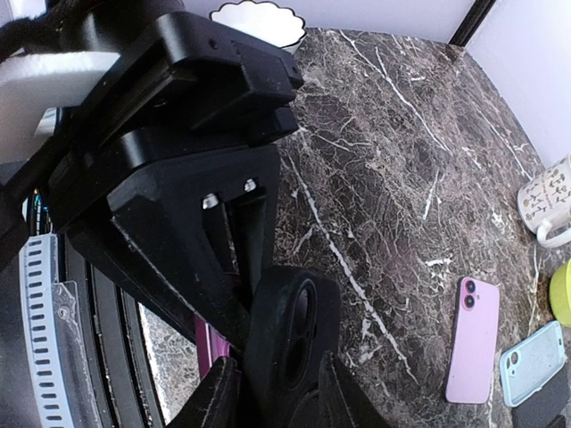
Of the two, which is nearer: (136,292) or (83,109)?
(83,109)

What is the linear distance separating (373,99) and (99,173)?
40.9 cm

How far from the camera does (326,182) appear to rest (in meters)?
0.331

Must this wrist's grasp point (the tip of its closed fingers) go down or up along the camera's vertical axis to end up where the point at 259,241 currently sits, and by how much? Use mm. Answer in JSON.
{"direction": "up", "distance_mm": 42}

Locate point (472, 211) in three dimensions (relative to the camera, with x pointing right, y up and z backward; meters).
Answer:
(0.262, 0.004, -0.353)

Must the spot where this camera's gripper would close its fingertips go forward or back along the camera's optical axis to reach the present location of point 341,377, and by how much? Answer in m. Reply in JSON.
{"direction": "back", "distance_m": 0.017}

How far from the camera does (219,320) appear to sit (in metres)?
0.088

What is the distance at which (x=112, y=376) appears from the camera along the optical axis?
0.218 metres

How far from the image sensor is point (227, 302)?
0.089 meters

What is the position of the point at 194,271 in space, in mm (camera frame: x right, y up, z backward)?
(-22, -15, -77)

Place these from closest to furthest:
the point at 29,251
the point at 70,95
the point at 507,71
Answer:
the point at 70,95 → the point at 29,251 → the point at 507,71

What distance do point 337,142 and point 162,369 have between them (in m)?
0.308

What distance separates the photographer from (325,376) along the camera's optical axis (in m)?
0.083

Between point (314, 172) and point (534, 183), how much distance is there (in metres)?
0.344

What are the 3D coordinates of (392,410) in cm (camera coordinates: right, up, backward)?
(11.2, -19.2, -24.2)

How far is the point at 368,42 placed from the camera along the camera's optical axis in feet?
1.531

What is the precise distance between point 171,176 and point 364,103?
1.263 feet

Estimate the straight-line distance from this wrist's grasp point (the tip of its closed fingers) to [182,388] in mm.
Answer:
184

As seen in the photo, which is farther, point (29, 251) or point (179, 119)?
point (29, 251)

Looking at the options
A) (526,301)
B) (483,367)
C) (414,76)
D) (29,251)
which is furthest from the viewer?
(414,76)

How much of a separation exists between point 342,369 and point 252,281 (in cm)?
4.5

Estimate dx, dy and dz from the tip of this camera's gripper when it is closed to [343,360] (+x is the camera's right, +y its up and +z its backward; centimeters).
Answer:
(6.2, -8.4, -16.4)

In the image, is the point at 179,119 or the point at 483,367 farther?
the point at 483,367

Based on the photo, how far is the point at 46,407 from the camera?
0.187m

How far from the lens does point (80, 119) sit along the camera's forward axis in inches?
2.69

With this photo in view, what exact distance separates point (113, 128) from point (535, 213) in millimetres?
497

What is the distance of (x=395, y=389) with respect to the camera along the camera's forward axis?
251mm
